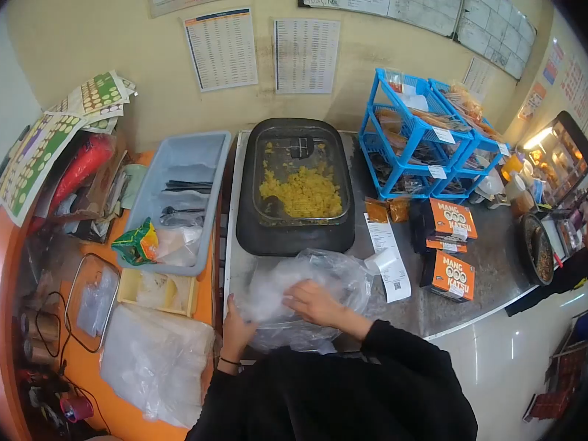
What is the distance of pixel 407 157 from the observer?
0.508 m

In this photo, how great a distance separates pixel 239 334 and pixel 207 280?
212mm

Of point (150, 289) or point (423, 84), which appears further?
point (423, 84)

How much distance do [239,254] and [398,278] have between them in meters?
0.441

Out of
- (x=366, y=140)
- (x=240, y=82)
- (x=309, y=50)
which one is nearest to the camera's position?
(x=309, y=50)

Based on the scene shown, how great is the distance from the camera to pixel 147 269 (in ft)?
1.610

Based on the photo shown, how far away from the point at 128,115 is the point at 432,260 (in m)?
1.199

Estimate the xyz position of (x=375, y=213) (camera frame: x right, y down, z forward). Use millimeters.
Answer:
(249, -20, 665)

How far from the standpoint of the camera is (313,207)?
2.103 ft

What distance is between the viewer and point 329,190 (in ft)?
2.160

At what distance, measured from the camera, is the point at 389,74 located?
548mm

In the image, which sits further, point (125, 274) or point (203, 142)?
point (203, 142)

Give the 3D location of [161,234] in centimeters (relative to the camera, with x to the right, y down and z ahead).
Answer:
(-38.2, 4.2, 58.0)

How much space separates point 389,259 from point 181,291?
0.566 metres

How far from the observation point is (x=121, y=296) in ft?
1.483

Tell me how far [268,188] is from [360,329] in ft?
1.491

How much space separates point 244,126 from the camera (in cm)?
85.6

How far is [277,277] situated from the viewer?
418mm

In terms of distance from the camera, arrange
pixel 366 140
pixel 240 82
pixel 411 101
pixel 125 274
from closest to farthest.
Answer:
pixel 125 274, pixel 411 101, pixel 240 82, pixel 366 140

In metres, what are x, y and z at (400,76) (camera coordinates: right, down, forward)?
(0.347, -0.451, 0.552)

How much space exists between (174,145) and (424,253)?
0.898 meters

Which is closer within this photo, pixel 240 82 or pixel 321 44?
pixel 321 44

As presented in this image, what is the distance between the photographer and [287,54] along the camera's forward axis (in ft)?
1.969
